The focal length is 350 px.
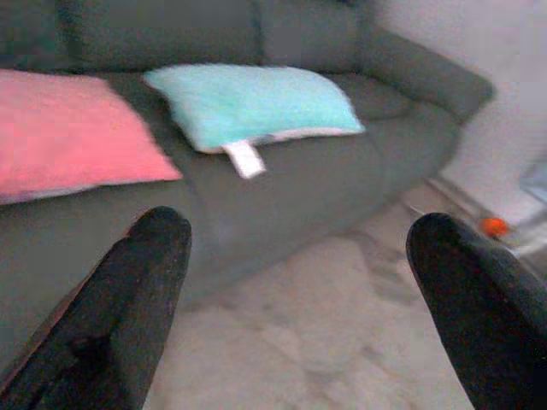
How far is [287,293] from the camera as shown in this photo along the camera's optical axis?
987 mm

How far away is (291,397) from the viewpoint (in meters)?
0.786

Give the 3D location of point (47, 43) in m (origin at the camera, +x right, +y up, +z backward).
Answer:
(-0.483, 0.342, -0.737)

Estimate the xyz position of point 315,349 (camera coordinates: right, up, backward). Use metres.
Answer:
(0.102, -0.369, -0.887)

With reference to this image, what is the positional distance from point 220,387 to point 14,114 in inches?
25.34

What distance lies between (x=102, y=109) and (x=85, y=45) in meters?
0.428

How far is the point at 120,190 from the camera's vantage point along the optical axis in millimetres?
470

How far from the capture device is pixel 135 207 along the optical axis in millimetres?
470

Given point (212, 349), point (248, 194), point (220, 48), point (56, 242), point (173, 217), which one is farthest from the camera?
point (220, 48)

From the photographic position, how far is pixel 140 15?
0.794 meters

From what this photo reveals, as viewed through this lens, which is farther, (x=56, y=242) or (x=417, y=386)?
(x=417, y=386)

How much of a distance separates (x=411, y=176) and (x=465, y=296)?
39.37 inches

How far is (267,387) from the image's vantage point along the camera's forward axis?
78.6 centimetres

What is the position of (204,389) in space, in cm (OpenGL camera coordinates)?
(-15.2, -39.7, -74.6)

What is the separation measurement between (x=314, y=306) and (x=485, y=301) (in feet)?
3.154

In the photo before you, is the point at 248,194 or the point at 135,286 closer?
the point at 135,286

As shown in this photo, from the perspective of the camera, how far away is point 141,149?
1.564 ft

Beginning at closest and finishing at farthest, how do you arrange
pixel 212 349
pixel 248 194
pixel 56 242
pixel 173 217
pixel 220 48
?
pixel 173 217
pixel 56 242
pixel 248 194
pixel 212 349
pixel 220 48

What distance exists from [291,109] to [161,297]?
66.6 cm

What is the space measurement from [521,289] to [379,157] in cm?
83.9

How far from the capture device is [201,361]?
2.557ft

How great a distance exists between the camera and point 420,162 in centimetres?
101.6

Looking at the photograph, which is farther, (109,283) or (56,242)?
(56,242)
